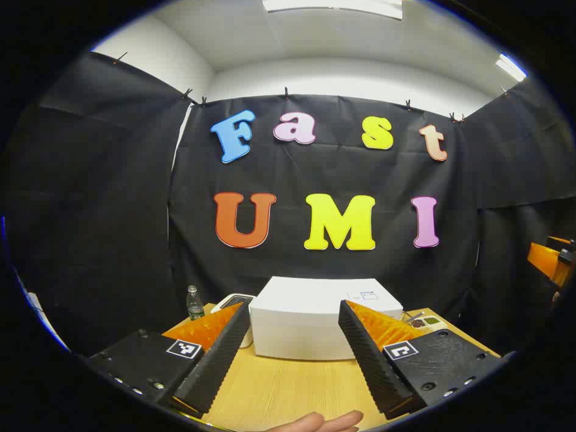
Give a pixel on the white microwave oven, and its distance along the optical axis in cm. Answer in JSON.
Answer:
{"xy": [314, 324], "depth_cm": 39.3}

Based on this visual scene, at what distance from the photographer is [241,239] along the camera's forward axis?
0.872 meters

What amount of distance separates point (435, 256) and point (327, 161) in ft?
2.533

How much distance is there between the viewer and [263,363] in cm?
40.3

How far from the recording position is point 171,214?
86.4cm

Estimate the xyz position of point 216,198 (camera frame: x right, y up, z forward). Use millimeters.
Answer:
(-350, 94, 897)

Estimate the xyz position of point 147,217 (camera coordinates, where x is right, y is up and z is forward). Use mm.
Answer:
(-678, -4, 758)

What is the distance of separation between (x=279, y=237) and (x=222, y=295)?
44.0 cm

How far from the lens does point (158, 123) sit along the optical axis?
2.440ft

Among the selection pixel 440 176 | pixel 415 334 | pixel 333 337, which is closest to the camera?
pixel 415 334

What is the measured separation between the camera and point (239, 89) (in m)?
1.013

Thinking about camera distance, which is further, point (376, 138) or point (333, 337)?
point (376, 138)

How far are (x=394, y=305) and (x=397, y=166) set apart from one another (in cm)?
77.6

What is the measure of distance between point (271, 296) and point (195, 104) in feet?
4.278

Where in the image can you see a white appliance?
(232,302)

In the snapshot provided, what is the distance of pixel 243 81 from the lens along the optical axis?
40.22 inches

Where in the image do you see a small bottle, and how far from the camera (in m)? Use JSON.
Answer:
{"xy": [195, 302], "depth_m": 0.536}

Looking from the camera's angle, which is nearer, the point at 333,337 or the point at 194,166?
the point at 333,337

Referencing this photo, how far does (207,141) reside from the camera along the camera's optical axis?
3.126ft

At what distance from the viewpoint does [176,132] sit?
0.874 meters
